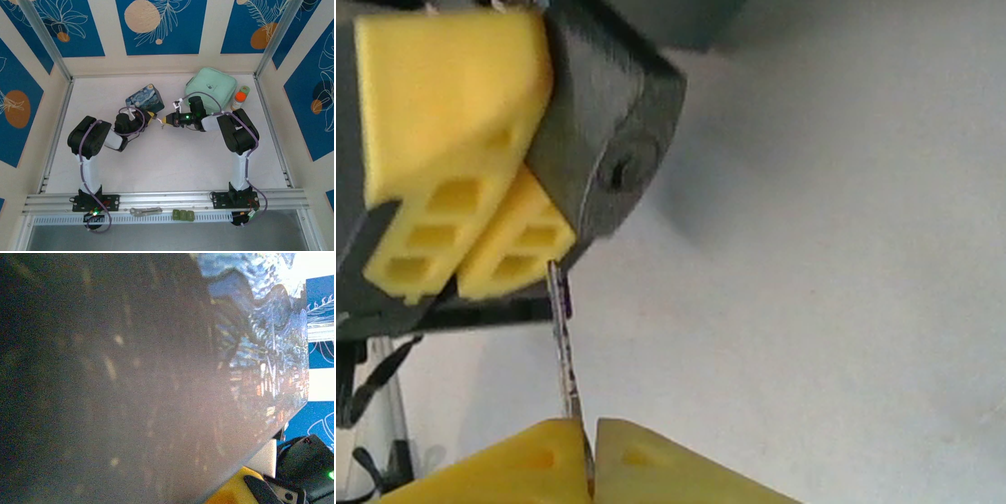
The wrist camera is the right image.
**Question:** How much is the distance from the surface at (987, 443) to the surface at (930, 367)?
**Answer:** Approximately 1.6 cm.

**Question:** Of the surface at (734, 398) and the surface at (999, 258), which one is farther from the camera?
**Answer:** The more distant is the surface at (734, 398).

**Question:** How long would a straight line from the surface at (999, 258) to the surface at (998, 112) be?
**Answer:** My estimate is 2.6 cm.

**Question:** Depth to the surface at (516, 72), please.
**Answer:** 11.4 cm, roughly.

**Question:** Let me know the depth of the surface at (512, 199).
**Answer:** Somewhere near 13.1 cm.

